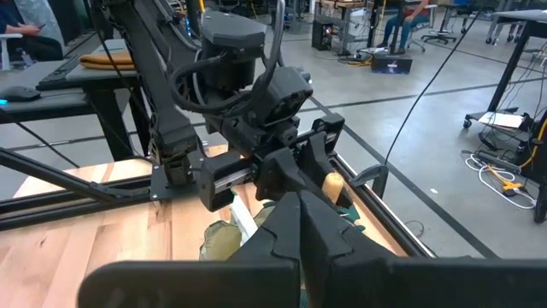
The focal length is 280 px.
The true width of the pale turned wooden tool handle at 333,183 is 2 centimetres.
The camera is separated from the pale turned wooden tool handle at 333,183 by 24 centimetres.
